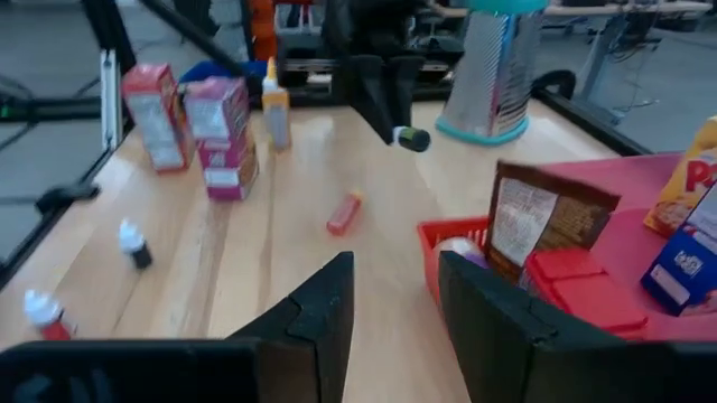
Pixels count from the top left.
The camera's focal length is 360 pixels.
From the gripper's perspective, how far above or below its aim is the white cap near (43, 309)? (Unit: millimetres) Tell me briefly.
That's 106 mm down, gripper frame.
How far is the orange bin near (441, 230) from my fingertips? (Unit: millimetres) Tell me briefly.
206 mm away.
Is the white cap near (43, 309) on the gripper's right or left side? Tell me briefly.
Left, no doubt.
How far to go forward till I'm level with the white cap near (43, 309)? (Unit: millimetres) Tell me briefly.
Looks like 118 mm.
